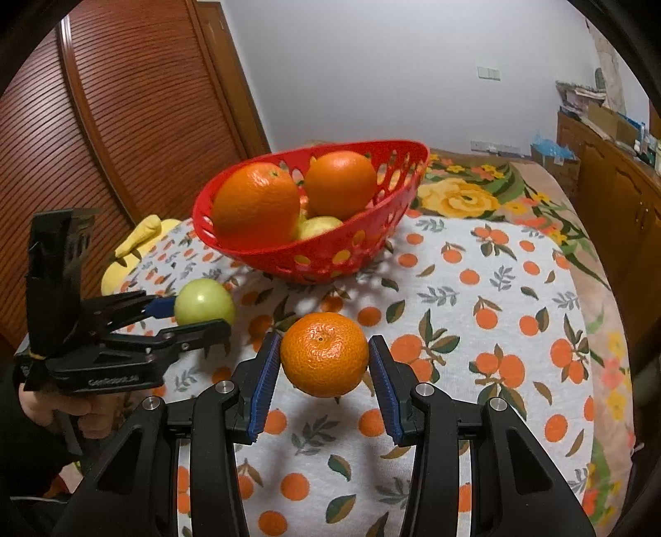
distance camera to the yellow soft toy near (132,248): 644 mm
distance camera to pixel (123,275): 561 mm
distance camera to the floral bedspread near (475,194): 774 mm
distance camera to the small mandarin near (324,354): 104 mm
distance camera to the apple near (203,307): 172 mm
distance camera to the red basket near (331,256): 183 mm
